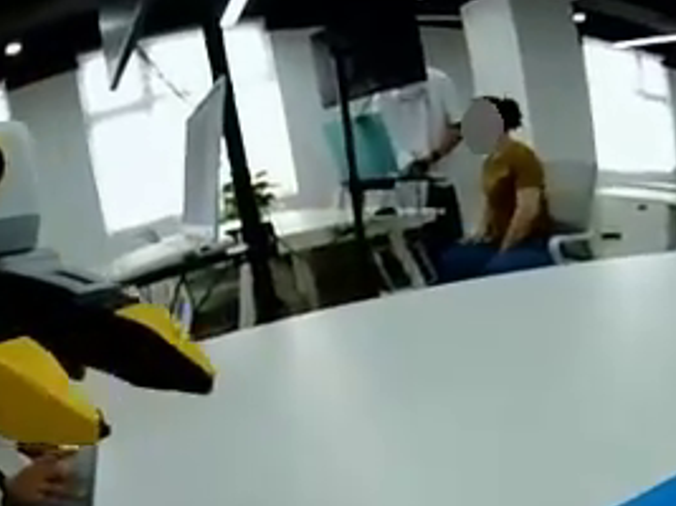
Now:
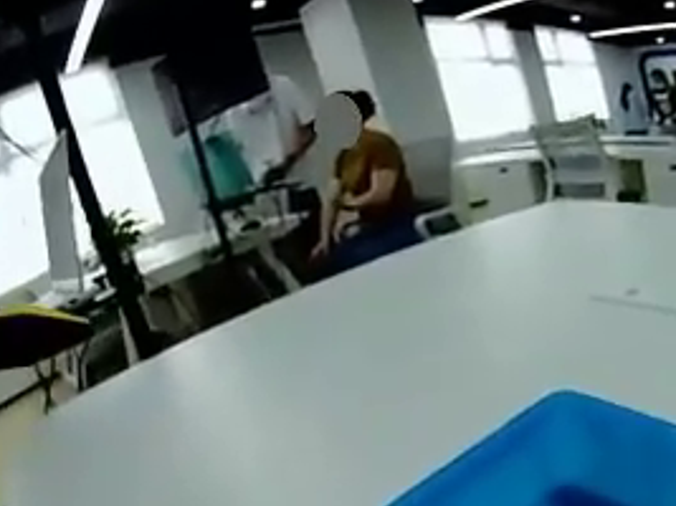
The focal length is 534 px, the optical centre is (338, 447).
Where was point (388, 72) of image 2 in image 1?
[541, 85]
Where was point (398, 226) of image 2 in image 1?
[532, 243]
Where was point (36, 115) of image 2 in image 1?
[194, 60]
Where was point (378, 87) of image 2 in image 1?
[529, 99]
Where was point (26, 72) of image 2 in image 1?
[189, 16]
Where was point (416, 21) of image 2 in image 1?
[575, 40]
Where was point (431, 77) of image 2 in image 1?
[582, 99]
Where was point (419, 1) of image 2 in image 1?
[580, 20]
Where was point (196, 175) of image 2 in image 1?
[340, 151]
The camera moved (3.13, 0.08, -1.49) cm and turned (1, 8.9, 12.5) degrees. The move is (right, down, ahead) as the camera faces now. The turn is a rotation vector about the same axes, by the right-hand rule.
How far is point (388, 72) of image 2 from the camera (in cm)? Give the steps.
Same point in image 1: (541, 85)
Lens distortion: too large to triangulate
Depth by eye: about 337.1 cm
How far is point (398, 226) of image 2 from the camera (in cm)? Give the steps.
Same point in image 1: (532, 243)
Lens distortion: too large to triangulate
Depth by eye: about 201.5 cm
